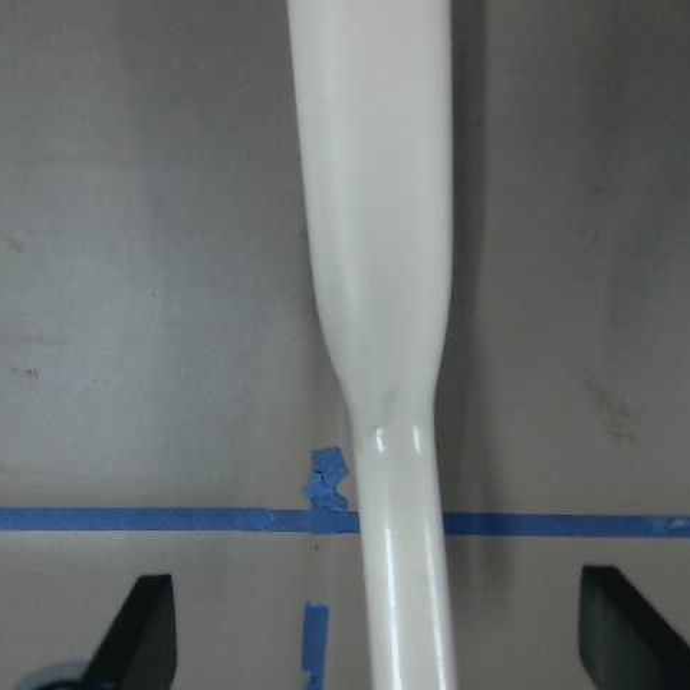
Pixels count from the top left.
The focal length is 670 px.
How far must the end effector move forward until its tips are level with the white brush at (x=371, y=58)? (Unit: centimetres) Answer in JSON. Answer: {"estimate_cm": 2.7}
